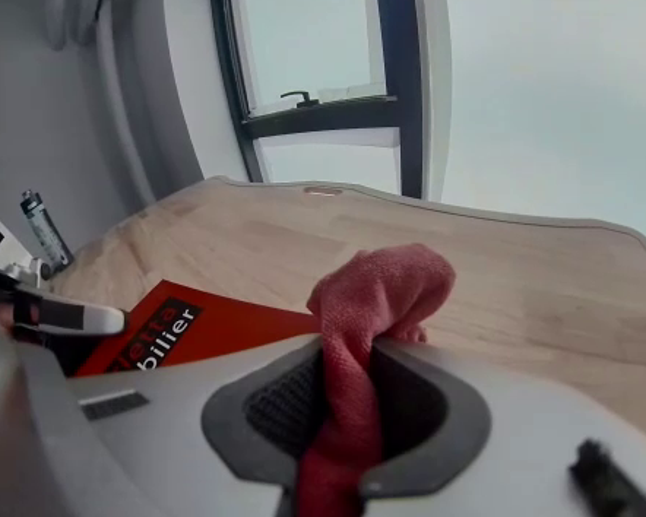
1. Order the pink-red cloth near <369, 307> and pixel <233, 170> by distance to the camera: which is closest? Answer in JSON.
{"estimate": "pink-red cloth near <369, 307>"}
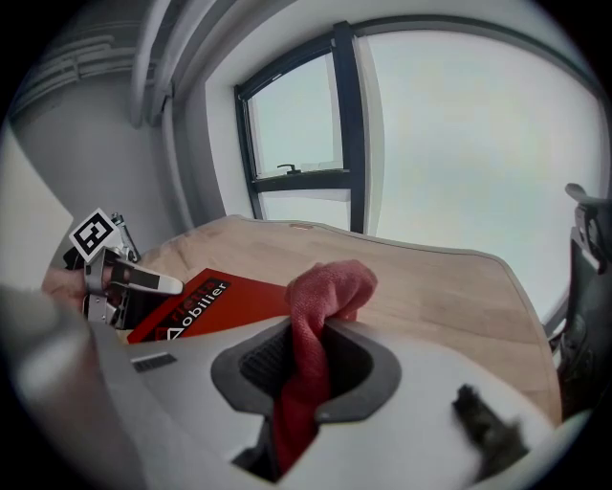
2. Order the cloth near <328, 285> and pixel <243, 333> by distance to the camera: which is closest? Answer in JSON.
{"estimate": "pixel <243, 333>"}
